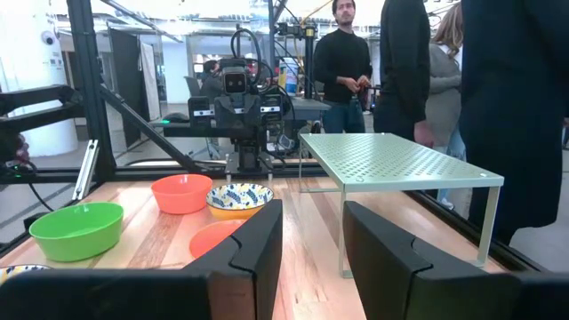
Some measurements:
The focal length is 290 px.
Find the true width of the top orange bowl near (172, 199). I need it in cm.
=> 9.5 cm.
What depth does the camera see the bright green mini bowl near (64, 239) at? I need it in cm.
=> 38.4 cm.
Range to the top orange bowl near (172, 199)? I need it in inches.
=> 21.0 in.
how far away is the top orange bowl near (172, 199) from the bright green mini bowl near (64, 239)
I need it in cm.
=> 17.7 cm.
